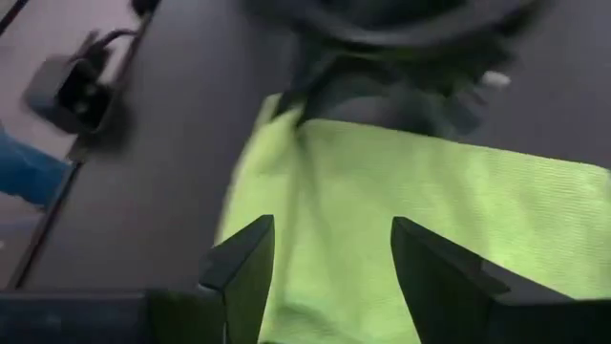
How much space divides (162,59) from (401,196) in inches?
9.83

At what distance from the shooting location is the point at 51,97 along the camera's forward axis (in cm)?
21.6

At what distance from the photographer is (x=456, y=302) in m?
0.068

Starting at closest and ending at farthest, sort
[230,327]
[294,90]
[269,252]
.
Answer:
[230,327]
[269,252]
[294,90]

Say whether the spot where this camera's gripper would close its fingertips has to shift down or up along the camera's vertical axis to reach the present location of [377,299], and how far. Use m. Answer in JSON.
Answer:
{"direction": "down", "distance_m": 0.057}

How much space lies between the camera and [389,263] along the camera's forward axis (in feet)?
0.635

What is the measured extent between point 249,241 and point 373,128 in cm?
17.7

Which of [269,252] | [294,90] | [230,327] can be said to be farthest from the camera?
[294,90]

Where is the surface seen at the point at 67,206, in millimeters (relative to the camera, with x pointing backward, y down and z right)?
(-234, 25, -182)

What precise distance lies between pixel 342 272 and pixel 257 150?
9.3 cm

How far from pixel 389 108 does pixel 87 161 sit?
0.812 feet

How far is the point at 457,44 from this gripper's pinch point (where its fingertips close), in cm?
7.8

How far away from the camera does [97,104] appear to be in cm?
25.0

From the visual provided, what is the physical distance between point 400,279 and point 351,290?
0.099 meters

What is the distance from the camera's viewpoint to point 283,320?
0.187 metres

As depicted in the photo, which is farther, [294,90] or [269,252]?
[294,90]

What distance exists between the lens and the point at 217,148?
0.805 ft

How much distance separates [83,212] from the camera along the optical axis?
0.231m

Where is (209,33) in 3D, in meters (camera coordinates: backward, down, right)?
(-0.304, -0.138, -0.095)

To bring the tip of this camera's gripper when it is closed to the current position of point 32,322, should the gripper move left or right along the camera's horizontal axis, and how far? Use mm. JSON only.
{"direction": "left", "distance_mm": 42}

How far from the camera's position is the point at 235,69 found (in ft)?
0.920

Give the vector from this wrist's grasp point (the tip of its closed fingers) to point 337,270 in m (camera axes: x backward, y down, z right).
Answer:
(-0.085, 0.042, 0.009)

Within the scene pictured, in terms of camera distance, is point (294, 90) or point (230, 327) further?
point (294, 90)

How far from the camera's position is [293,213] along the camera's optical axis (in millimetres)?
209

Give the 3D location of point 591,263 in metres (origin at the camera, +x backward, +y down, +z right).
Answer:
(-0.190, 0.055, 0.176)

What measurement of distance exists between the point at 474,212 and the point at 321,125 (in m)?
0.125

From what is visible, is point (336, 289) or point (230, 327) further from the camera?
point (336, 289)
